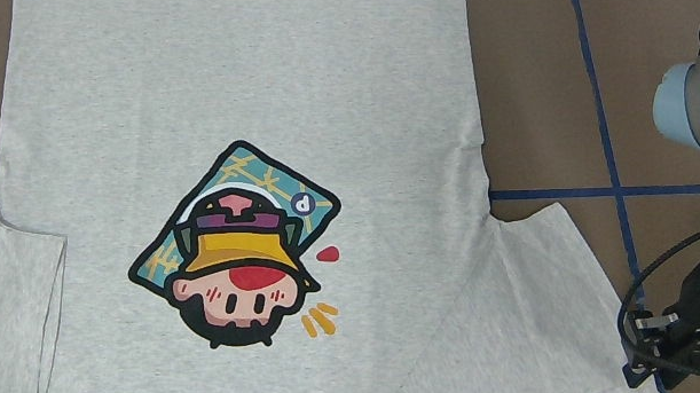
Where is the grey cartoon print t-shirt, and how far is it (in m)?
(243, 240), 0.813 m
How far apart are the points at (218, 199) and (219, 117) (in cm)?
9.6
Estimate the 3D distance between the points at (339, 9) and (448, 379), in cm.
42.7
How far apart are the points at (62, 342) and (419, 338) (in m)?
0.348
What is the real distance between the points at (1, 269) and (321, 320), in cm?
31.8
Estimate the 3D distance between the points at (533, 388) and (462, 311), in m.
0.097
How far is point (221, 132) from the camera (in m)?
0.862
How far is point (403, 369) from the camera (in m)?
0.770
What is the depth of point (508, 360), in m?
0.779
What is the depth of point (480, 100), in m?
0.891
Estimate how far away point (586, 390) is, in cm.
75.9
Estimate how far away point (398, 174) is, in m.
0.843
